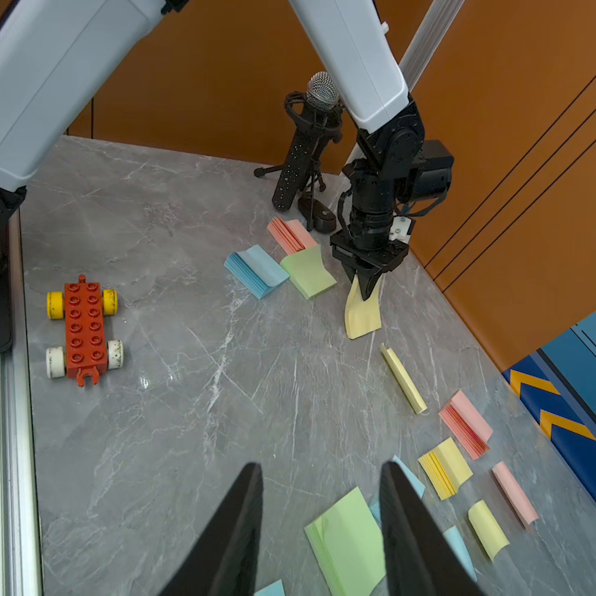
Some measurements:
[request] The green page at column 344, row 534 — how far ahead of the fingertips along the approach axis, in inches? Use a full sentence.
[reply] The forward distance from the fingertips along the tool axis to the green page at column 344, row 534 is 6 inches.
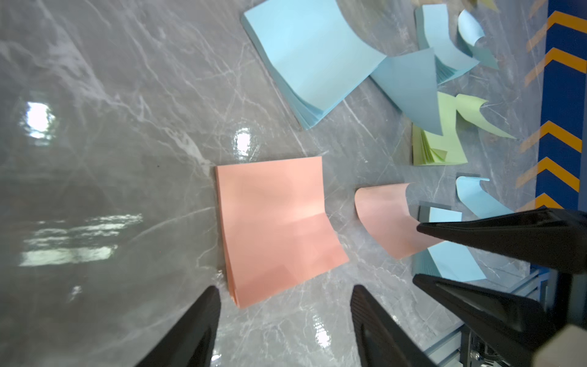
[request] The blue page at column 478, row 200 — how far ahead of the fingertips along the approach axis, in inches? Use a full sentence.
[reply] The forward distance from the fingertips along the tool axis to the blue page at column 478, row 200 is 7 inches.
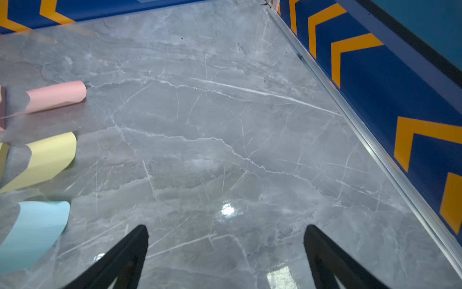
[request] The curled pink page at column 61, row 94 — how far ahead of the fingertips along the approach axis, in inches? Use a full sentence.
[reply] The forward distance from the fingertips along the tool axis to the curled pink page at column 61, row 94 is 7 inches.
